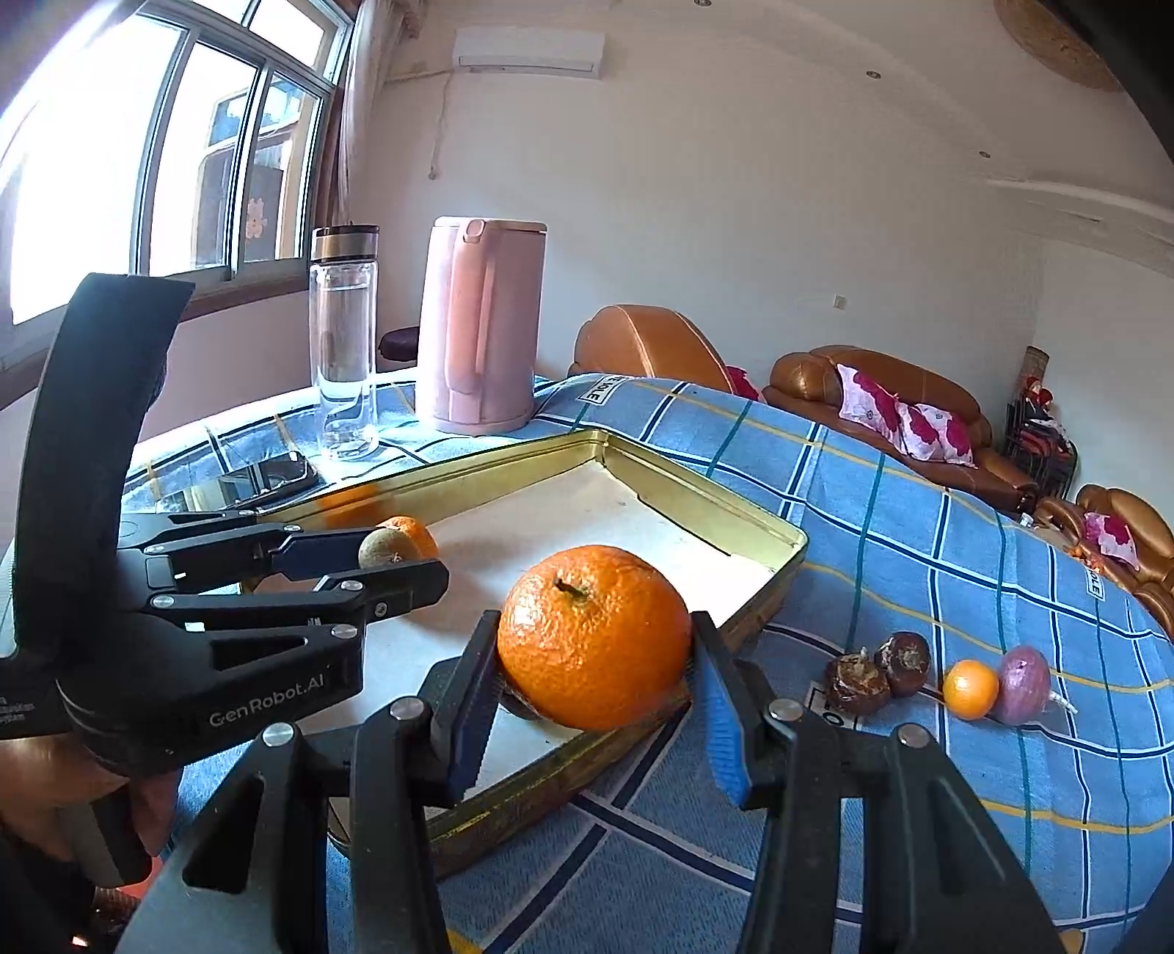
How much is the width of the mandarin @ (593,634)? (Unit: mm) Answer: About 44mm
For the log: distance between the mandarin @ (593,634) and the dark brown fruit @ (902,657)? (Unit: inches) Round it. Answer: About 9in
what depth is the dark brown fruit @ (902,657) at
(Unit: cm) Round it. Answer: About 20cm
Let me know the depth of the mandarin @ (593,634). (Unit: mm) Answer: About 92mm
